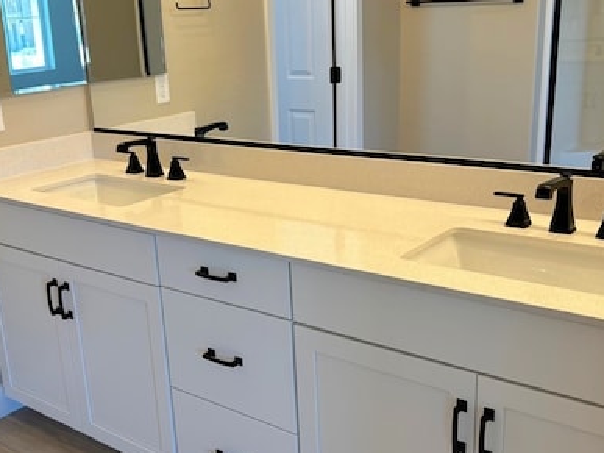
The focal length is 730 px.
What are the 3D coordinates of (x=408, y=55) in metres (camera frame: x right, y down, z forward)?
(0.27, -0.44, 1.93)

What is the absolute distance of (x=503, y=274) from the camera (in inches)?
67.9

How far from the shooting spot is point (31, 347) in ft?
7.86

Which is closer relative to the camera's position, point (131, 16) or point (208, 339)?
point (208, 339)

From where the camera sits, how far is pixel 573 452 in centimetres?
134

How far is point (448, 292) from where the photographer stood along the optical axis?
4.59 feet

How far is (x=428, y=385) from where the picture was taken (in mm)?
1488

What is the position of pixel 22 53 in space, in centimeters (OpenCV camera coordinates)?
(-98, -60, 250)

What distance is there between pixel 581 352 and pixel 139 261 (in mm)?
1150

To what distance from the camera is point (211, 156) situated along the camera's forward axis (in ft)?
8.17

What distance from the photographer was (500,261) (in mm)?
1731

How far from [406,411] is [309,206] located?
0.69 meters

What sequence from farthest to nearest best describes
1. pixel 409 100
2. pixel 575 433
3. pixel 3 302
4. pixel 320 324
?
pixel 3 302
pixel 409 100
pixel 320 324
pixel 575 433

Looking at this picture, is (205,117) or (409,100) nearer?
(409,100)

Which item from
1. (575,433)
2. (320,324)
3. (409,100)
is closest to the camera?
(575,433)

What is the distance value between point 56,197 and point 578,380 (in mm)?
1612

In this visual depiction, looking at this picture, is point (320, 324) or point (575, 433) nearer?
point (575, 433)

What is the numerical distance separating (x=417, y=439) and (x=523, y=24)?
101 cm

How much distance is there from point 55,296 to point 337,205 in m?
0.94

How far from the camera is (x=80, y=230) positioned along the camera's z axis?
6.85 ft

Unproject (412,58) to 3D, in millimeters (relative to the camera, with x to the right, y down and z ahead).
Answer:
(286, -436, 1928)

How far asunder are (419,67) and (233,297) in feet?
2.52

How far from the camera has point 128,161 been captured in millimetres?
2577
